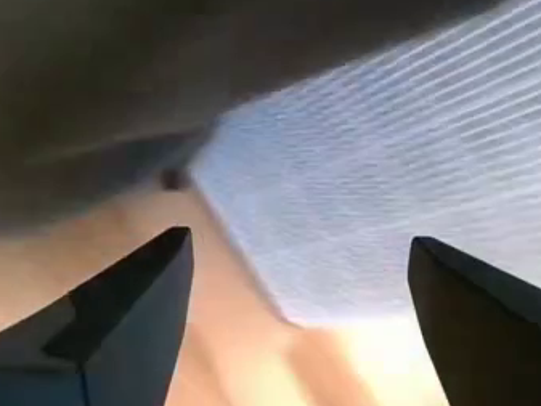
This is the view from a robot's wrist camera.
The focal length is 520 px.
> Give me the depth of the surface at (390,161).
a) 40.1 centimetres
b) 18.8 centimetres
c) 8.8 centimetres
b)
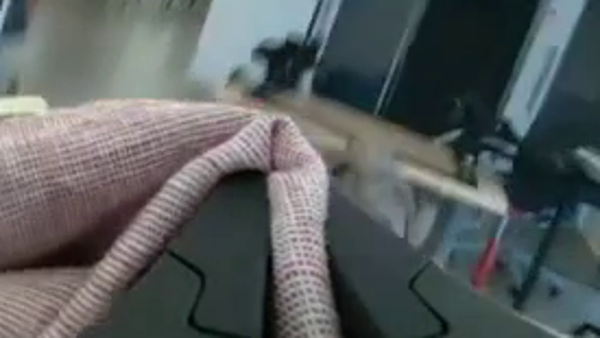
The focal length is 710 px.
> Give me the depth of the surface at (321,267).
a) 11.5 centimetres
b) 16.2 centimetres
c) 8.1 centimetres
c)
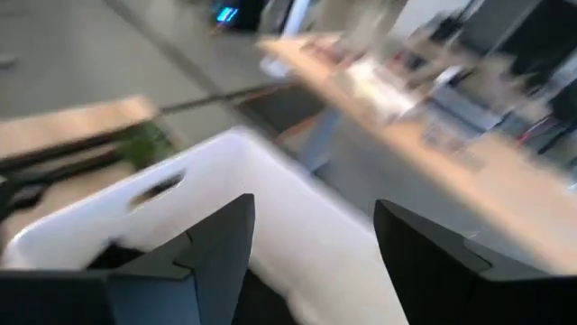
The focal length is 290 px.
> Give me the depth of the surface at (464,176).
a) 21.4 centimetres
b) 45.6 centimetres
c) 207.1 centimetres
d) 97.1 centimetres
d)
